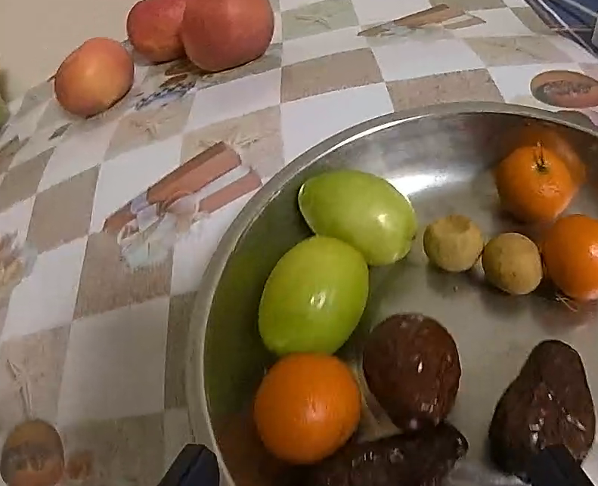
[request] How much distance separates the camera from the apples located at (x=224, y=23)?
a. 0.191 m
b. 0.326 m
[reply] b. 0.326 m
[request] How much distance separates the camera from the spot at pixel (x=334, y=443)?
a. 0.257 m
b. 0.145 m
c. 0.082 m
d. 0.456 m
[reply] b. 0.145 m
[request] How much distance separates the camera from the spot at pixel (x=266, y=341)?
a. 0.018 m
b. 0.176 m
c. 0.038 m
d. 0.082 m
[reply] b. 0.176 m
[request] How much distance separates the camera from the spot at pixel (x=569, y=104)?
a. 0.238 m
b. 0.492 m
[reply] a. 0.238 m
